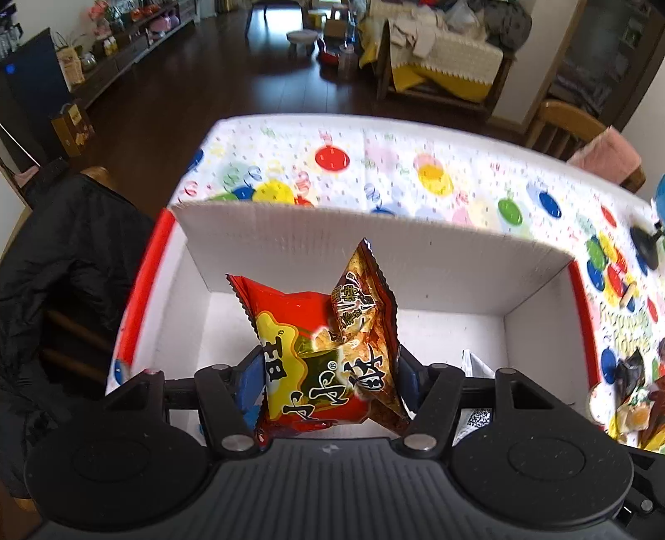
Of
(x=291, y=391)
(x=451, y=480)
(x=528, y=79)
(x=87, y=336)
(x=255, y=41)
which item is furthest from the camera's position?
(x=255, y=41)

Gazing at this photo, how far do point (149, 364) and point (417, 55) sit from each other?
1.83 meters

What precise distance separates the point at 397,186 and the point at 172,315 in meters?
0.27

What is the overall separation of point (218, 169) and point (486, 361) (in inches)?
13.42

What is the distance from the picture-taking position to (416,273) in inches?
8.32

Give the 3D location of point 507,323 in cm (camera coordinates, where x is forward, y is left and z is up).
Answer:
(25.5, -16.6, -4.3)

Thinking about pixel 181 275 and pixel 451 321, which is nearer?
pixel 181 275

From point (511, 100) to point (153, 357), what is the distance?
2.33 m

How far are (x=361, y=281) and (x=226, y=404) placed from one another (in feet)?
0.28

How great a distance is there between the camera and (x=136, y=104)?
1.61 meters

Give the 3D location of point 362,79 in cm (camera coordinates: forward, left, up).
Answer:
(185.5, -23.3, 137.8)

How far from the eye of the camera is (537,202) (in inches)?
13.98

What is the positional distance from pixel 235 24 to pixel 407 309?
3.81 m

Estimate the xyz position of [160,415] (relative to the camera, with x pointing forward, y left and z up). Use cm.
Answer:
(6.6, 4.3, -3.5)

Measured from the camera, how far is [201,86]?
5.688 ft

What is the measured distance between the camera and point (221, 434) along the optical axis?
6.2cm

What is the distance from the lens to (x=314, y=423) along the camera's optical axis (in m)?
0.13

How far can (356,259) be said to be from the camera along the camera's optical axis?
0.15 m

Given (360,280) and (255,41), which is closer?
(360,280)

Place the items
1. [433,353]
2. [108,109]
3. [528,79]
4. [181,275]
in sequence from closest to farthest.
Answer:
1. [181,275]
2. [433,353]
3. [528,79]
4. [108,109]

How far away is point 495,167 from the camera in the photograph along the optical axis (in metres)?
0.38

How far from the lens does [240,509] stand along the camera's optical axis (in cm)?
4.1

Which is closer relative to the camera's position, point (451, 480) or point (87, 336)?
point (451, 480)
